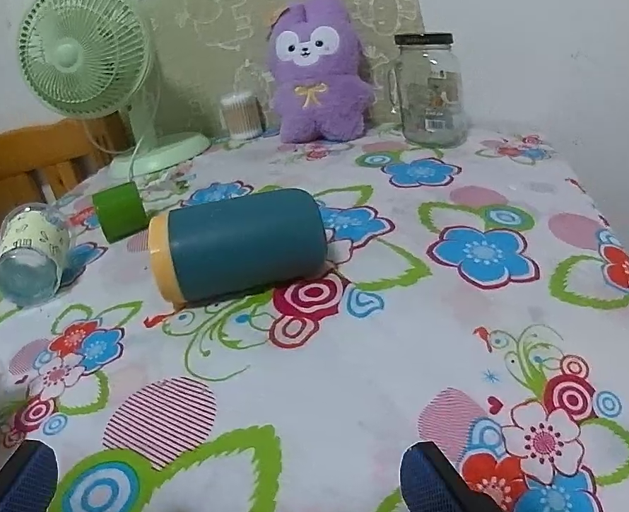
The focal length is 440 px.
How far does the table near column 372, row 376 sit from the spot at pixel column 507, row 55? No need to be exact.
roughly 57 centimeters

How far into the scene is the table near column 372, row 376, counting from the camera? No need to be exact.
roughly 21 centimeters

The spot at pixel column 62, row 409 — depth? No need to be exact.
roughly 21 centimeters

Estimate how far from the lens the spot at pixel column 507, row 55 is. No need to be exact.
roughly 56 centimeters

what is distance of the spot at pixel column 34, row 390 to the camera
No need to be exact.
roughly 22 centimeters

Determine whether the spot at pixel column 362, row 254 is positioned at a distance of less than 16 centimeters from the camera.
no

